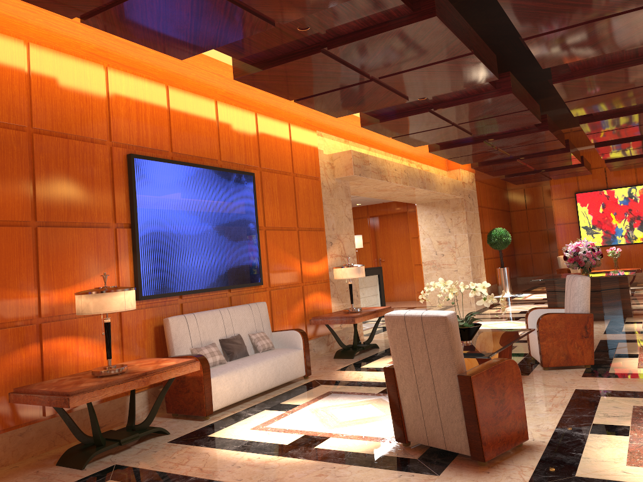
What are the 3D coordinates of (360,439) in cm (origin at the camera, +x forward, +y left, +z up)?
(417, -29, -165)

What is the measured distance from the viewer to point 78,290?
491cm

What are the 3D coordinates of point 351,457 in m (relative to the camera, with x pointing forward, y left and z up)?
(3.80, -0.20, -1.63)

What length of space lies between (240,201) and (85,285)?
2377 mm

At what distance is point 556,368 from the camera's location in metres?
5.97

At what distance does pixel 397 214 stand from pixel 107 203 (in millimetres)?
12643

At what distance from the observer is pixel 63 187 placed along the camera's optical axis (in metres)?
4.89

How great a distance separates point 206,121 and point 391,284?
11572 millimetres

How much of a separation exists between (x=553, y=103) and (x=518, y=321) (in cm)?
451

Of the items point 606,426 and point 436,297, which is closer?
point 606,426

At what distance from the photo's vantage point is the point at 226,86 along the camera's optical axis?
706 centimetres

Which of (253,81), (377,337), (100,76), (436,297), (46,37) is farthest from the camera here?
(436,297)

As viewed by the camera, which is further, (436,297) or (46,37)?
(436,297)

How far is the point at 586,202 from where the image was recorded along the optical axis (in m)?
17.1

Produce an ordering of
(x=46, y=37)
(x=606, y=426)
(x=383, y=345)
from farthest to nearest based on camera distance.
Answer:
(x=383, y=345) → (x=46, y=37) → (x=606, y=426)

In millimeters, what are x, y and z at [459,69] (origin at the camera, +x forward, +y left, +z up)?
(5995, -1492, 1604)

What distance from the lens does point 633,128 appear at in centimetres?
1008

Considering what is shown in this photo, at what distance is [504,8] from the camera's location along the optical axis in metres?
4.56

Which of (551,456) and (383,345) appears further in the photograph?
(383,345)

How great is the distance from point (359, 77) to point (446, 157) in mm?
5787

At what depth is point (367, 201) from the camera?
1532 cm

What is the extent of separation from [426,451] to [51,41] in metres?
4.62

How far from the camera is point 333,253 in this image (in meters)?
8.96
